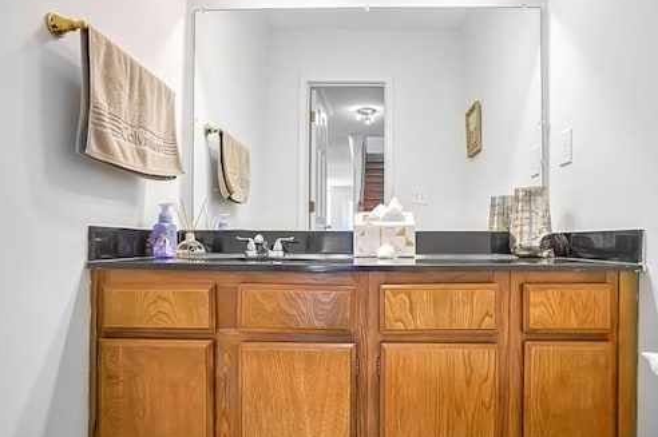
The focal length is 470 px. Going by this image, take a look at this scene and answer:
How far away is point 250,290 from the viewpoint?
129 cm

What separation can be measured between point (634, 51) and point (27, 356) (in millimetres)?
1716

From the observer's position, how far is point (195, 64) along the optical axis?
6.47 ft

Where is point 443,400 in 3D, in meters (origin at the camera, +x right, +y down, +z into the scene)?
(0.30, 0.48, 1.22)

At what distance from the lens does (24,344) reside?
1.12 metres

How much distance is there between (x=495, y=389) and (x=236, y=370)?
0.70m

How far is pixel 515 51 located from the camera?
185cm

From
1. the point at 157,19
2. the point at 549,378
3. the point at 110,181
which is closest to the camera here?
the point at 549,378

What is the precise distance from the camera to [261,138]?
1.94 meters

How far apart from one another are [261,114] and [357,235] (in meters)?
0.67

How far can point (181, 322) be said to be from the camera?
1.31 metres

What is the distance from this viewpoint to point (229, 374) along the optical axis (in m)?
1.29

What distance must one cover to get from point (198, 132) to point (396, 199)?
859mm

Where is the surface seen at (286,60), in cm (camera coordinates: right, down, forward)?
(-17, -64, 192)

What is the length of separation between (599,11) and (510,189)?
0.69m

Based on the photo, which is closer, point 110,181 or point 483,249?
point 110,181

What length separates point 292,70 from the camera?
1.92 m

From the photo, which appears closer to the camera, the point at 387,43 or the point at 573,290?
the point at 573,290

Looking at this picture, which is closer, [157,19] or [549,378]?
[549,378]

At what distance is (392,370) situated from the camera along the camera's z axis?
124 centimetres

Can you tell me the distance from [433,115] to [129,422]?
1.49 metres

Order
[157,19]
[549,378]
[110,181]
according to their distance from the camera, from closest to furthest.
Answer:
[549,378] < [110,181] < [157,19]

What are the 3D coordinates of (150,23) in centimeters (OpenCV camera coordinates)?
(-62, -68, 167)
